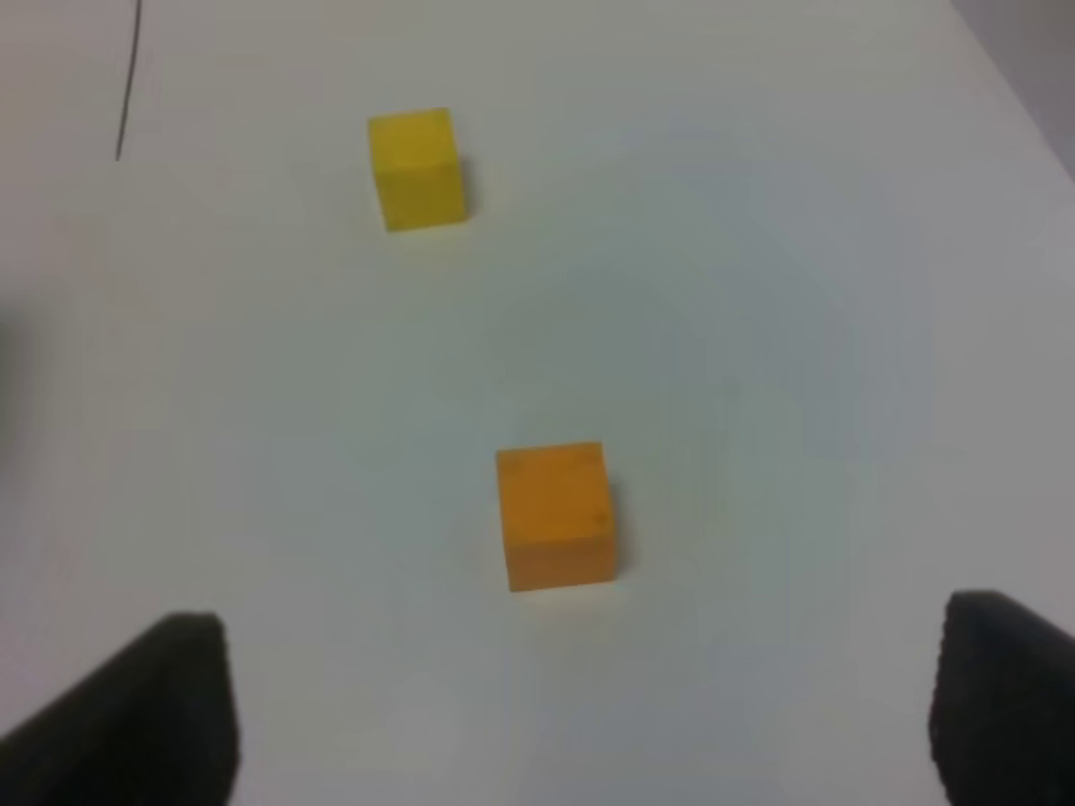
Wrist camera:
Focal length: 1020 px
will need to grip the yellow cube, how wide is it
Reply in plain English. I'd estimate 0.040 metres.
